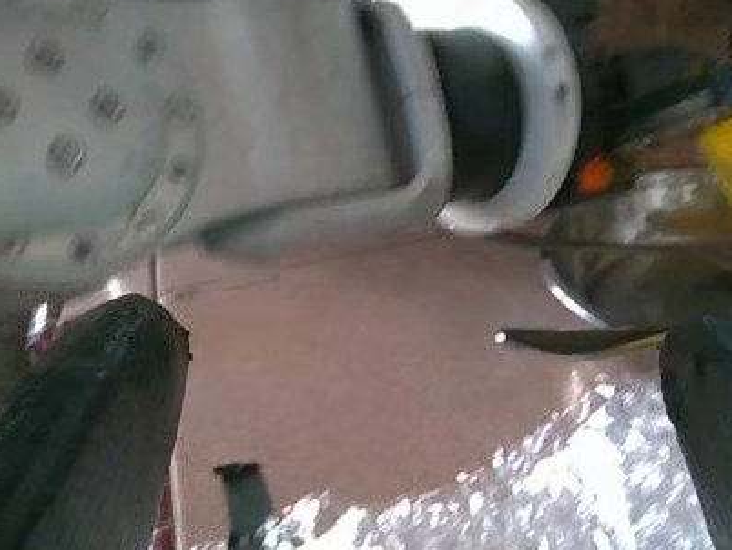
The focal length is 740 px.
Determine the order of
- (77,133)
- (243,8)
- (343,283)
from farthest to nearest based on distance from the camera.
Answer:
(343,283) > (243,8) > (77,133)

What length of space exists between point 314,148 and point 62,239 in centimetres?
5.4

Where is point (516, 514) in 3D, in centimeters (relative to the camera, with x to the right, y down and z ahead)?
(3.8, 6.0, 18.2)

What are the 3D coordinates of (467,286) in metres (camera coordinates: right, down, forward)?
(0.045, 0.005, 0.332)

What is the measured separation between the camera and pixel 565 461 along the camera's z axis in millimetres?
191

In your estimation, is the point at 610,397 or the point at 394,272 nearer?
the point at 610,397

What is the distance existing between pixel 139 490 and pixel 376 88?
0.11m

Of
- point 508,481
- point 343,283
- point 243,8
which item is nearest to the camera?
point 243,8

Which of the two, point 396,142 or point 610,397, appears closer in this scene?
point 396,142

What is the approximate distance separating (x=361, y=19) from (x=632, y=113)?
0.08m

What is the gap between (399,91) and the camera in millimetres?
171

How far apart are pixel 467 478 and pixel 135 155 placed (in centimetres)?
12.0

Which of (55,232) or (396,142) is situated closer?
(55,232)

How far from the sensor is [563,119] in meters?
0.18

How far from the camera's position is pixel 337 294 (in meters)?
0.34

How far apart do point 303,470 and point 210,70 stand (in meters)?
0.14

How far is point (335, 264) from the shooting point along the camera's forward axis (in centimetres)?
36.6

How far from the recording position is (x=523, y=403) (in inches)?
10.11

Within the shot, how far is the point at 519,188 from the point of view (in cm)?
19.3

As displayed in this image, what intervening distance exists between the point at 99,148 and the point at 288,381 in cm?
16.8

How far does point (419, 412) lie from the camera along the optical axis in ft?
0.85

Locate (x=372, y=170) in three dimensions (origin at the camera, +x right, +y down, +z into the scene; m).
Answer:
(0.001, -0.024, 0.167)

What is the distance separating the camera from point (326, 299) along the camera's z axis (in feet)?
1.11
